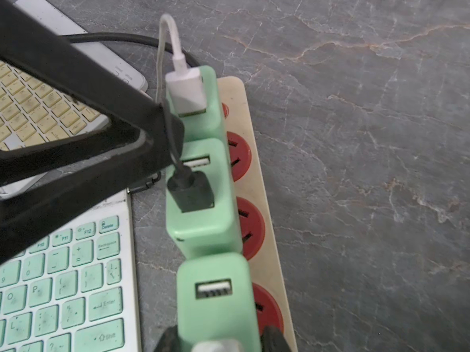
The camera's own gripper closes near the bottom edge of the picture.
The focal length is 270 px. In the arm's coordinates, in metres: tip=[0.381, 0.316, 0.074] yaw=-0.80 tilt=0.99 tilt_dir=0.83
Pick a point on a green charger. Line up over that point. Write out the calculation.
Green charger: pixel (214, 285)
Spot straight below the gripper: (222, 341)
Error right in the picture ≈ -0.002 m
Error up in the picture ≈ 0.016 m
Picture right, in the arm's axes = (cos(yaw), sin(yaw)) = (cos(-0.80), sin(-0.80)) = (0.697, -0.717)
Picture up, in the arm's axes = (-sin(yaw), cos(yaw)) = (0.717, 0.697)
Move = error right × picture right + error up × picture up = -0.002 × (0.697, -0.717) + 0.016 × (0.717, 0.697) = (0.010, 0.013) m
Target = tip + move = (0.381, 0.316) + (0.010, 0.013) = (0.391, 0.329) m
Distance to move = √(0.010² + 0.013²) = 0.016 m
Lined up before the move (within 0.02 m)? 0.016 < 0.02, so yes
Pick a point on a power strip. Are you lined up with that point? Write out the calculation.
Power strip: pixel (259, 247)
Spot straight below the gripper: (222, 341)
Error right in the picture ≈ 0.016 m
Error up in the picture ≈ 0.038 m
Picture right, in the arm's axes = (cos(yaw), sin(yaw)) = (cos(-0.80), sin(-0.80)) = (0.697, -0.717)
Picture up, in the arm's axes = (-sin(yaw), cos(yaw)) = (0.717, 0.697)
Move = error right × picture right + error up × picture up = 0.016 × (0.697, -0.717) + 0.038 × (0.717, 0.697) = (0.038, 0.015) m
Target = tip + move = (0.381, 0.316) + (0.038, 0.015) = (0.419, 0.331) m
Distance to move = √(0.038² + 0.015²) = 0.041 m
Lined up (within 0.02 m)? 0.041 ≥ 0.02, so no
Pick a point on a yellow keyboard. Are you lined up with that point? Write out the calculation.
Yellow keyboard: pixel (38, 116)
Spot straight below the gripper: (222, 341)
Error right in the picture ≈ -0.172 m
Error up in the picture ≈ 0.169 m
Picture right, in the arm's axes = (cos(yaw), sin(yaw)) = (cos(-0.80), sin(-0.80)) = (0.697, -0.717)
Picture up, in the arm's axes = (-sin(yaw), cos(yaw)) = (0.717, 0.697)
Move = error right × picture right + error up × picture up = -0.172 × (0.697, -0.717) + 0.169 × (0.717, 0.697) = (0.001, 0.241) m
Target = tip + move = (0.381, 0.316) + (0.001, 0.241) = (0.382, 0.557) m
Distance to move = √(0.001² + 0.241²) = 0.241 m
Lined up (within 0.02 m)? 0.241 ≥ 0.02, so no
